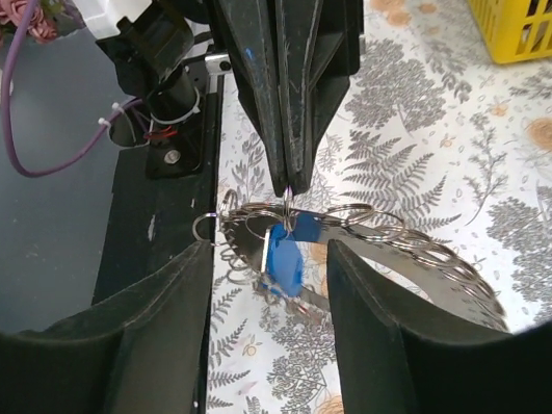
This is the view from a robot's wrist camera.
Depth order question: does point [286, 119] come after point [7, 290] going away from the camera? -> no
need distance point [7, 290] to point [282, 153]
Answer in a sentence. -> The estimated distance from point [282, 153] to point [7, 290] is 42.9 centimetres.
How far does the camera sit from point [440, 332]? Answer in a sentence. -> Along the camera's viewing axis, point [440, 332] is 6.9 centimetres out.
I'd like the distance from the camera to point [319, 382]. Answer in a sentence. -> Along the camera's viewing axis, point [319, 382] is 32.5 centimetres out.
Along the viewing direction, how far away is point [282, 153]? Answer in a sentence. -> The camera is separated from point [282, 153] by 14.4 centimetres.
